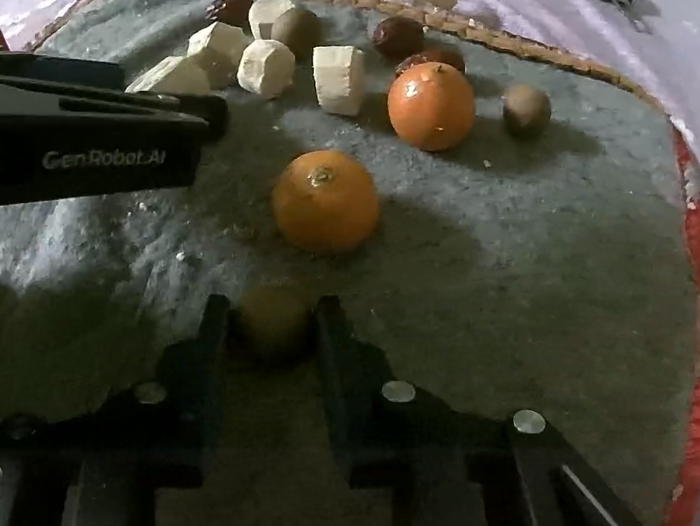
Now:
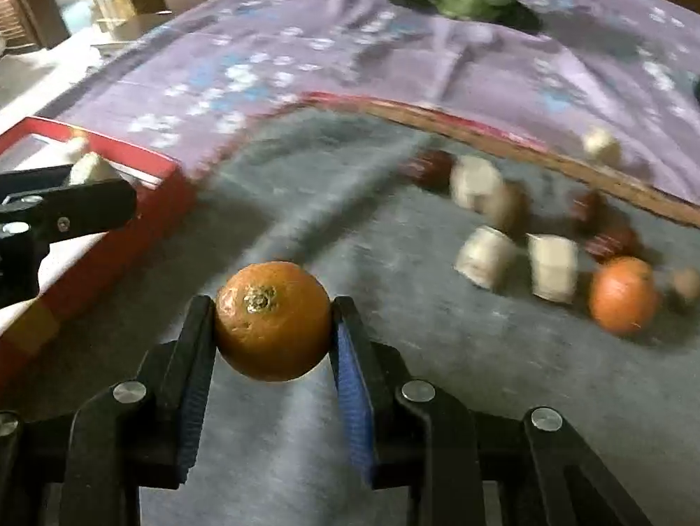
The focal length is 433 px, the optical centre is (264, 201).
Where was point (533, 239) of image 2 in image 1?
[316, 50]
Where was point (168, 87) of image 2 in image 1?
out of view
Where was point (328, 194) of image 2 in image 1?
[128, 43]
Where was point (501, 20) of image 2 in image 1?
out of view
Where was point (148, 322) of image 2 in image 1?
out of view
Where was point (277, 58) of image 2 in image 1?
out of view
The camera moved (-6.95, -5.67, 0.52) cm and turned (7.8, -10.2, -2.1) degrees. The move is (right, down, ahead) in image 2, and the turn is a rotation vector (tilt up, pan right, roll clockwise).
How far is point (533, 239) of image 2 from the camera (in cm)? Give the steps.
Match in image 1: (316, 50)
Lens distortion: too large to triangulate
Estimated depth ≈ 17.1 cm
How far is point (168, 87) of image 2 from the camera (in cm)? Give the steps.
Match in image 1: out of view, so can't triangulate
Estimated depth ≈ 41.6 cm
